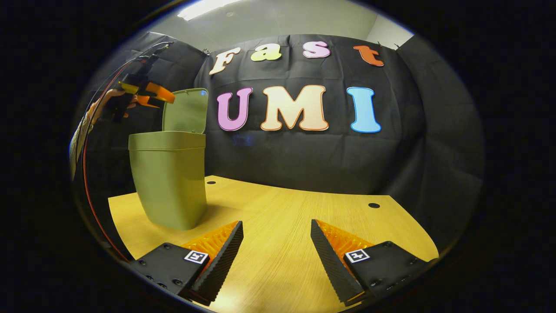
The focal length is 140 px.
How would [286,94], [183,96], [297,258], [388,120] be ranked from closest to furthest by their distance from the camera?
[297,258], [183,96], [388,120], [286,94]

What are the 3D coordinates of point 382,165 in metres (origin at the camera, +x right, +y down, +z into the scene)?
(0.514, 0.027, 0.533)

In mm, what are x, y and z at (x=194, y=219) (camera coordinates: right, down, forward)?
(-225, 178, 288)

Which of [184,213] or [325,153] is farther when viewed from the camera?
[325,153]

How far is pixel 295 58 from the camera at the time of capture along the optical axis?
64.3 cm

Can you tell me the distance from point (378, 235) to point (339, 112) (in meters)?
0.612

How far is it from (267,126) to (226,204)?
0.493 meters

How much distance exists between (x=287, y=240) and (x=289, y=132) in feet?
1.835

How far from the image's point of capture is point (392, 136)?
1.635 ft

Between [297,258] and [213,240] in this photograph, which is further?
[297,258]

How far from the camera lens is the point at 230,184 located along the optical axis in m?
0.722

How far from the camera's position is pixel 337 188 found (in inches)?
24.69

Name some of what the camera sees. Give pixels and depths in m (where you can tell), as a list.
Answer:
- olive-green garbage bin (168, 178): 0.223 m
- red cable (84, 174)
- wooden desktop (282, 226): 0.346 m

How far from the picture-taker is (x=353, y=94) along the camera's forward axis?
21.72 inches

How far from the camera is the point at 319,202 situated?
50.5 cm

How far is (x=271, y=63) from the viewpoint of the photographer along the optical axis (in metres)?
0.696

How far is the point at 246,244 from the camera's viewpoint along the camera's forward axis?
25.7cm

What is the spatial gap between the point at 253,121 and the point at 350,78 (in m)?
0.631
